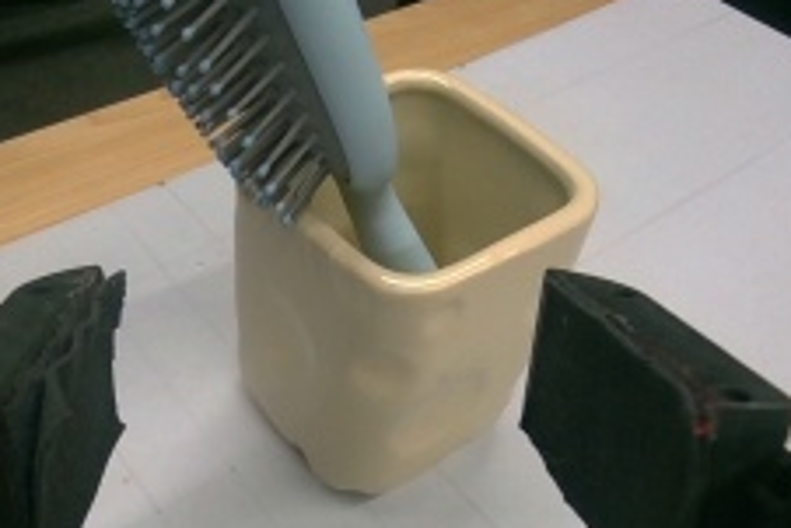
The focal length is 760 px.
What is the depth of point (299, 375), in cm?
23.3
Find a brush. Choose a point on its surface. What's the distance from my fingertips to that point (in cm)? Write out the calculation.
Where the fingertips would meet: at (317, 342), depth: about 10.8 cm
Brush: at (243, 26), depth: about 14.7 cm
Forward = object depth - fingertip depth = 14.7 - 10.8 = 3.9 cm
Right of the fingertips: about -1.3 cm
Down from the fingertips: about -6.3 cm
Total distance = sqrt(forward^2 + right^2 + down^2) = sqrt(3.9^2 + (-1.3)^2 + (-6.3)^2) = 7.5 cm
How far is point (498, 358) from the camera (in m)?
0.226
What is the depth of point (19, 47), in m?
1.698
